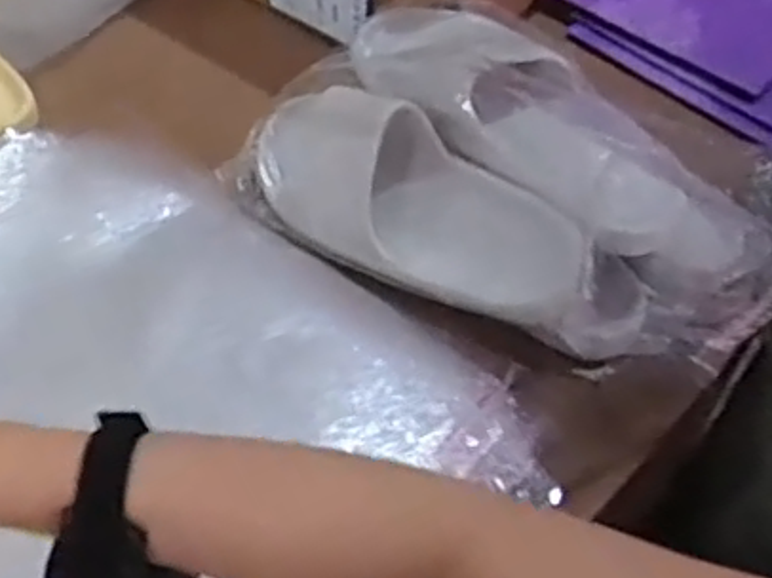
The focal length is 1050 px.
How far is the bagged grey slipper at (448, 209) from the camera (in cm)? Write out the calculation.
Opposite edges: (254, 134), (647, 303)
Physical size parallel to the image plane ≈ 29.1 cm
Size in the image = √((647 - 254)² + (303 - 134)²) = 428 px
Distance = focal length · physical size / size in the image = 1050 · 29.1 / 428 = 71.4 cm
